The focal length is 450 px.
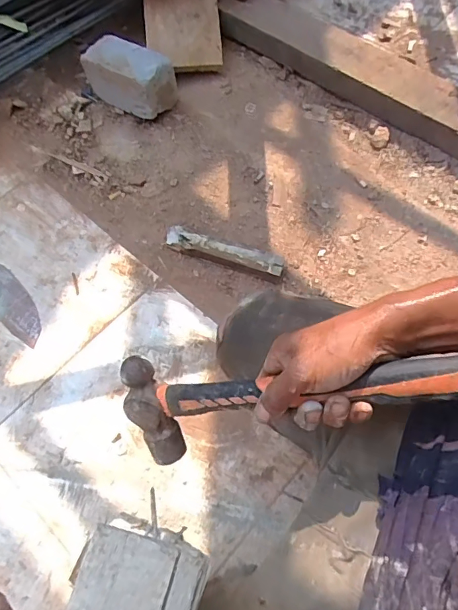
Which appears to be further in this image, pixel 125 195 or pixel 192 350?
pixel 125 195

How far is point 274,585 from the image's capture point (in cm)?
43.9

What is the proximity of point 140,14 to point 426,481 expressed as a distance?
1070mm

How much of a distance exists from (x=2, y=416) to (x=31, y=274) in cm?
26.0

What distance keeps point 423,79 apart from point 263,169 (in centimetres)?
37.1

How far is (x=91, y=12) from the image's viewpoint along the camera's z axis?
992 mm

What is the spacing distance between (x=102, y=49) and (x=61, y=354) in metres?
0.620

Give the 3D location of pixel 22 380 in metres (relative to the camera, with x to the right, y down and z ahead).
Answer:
(-0.342, 0.125, 0.751)

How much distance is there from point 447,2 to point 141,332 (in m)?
1.108

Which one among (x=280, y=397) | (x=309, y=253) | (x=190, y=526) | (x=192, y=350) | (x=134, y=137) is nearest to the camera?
(x=280, y=397)

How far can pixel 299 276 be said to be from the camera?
0.824 metres

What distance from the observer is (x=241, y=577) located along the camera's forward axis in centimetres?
54.7

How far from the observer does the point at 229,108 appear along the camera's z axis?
979 mm

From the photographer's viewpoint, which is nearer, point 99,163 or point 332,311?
point 332,311

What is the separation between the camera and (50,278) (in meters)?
0.835

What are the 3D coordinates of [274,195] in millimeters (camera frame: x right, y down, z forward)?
(92, -218, 901)

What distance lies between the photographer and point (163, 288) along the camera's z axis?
81.5 centimetres

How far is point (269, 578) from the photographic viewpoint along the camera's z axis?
0.444 m

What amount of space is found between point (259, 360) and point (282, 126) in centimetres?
64.7

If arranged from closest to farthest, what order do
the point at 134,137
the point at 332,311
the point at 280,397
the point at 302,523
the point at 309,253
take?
the point at 280,397
the point at 302,523
the point at 332,311
the point at 309,253
the point at 134,137

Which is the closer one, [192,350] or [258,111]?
[192,350]

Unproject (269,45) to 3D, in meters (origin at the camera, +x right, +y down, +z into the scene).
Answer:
(0.088, -0.569, 0.991)

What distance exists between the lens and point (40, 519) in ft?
2.183
